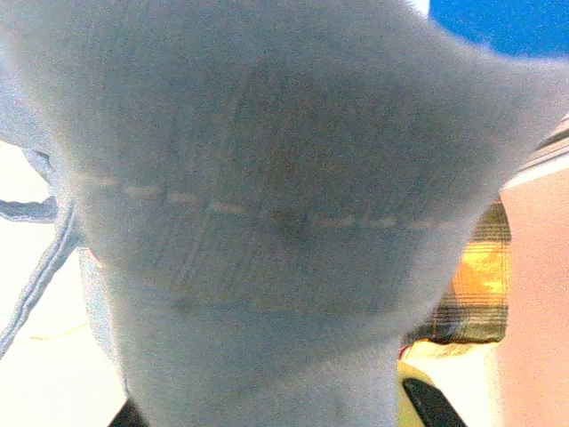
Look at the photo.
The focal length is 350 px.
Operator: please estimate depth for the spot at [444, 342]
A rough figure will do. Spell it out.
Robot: Twelve inches
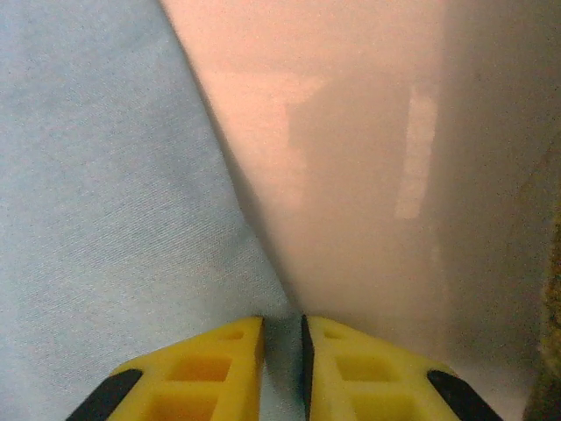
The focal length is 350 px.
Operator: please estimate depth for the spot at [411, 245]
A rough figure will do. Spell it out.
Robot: Three inches
